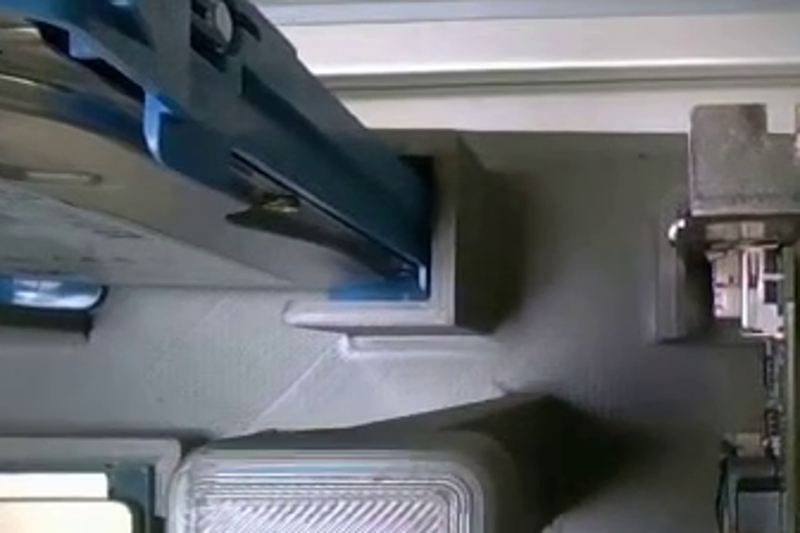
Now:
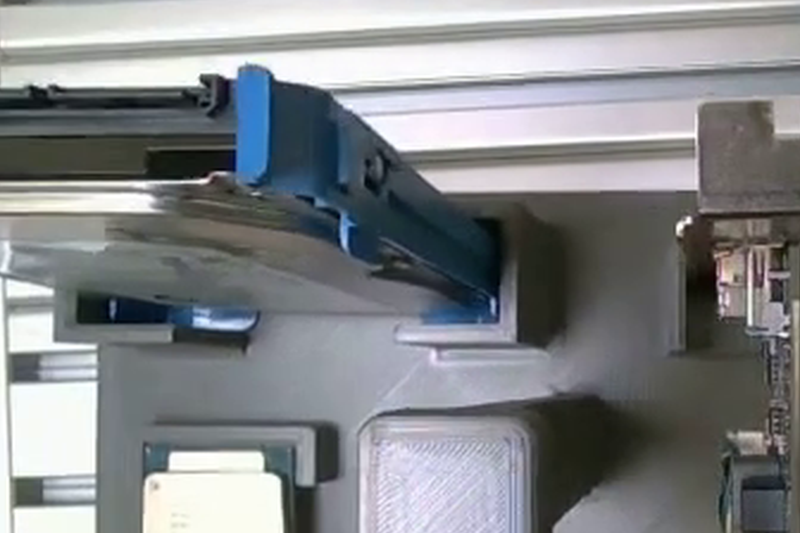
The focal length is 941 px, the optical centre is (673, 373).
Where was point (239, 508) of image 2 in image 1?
out of view
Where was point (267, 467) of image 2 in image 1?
[113, 493]
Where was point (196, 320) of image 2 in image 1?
[18, 294]
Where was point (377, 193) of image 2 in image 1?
[220, 68]
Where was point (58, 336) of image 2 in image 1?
out of view
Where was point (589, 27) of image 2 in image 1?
out of view
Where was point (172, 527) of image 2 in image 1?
out of view
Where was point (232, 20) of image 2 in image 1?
out of view
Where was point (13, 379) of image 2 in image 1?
out of view
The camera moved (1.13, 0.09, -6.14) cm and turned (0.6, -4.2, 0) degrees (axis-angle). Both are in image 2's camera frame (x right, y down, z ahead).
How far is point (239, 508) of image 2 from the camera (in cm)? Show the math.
In image 1: out of view, so can't triangulate
Depth by eye ≈ 26.8 cm
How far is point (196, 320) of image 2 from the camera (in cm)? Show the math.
In image 1: (18, 294)
Lens distortion: too large to triangulate
Depth by eye ≈ 27.4 cm
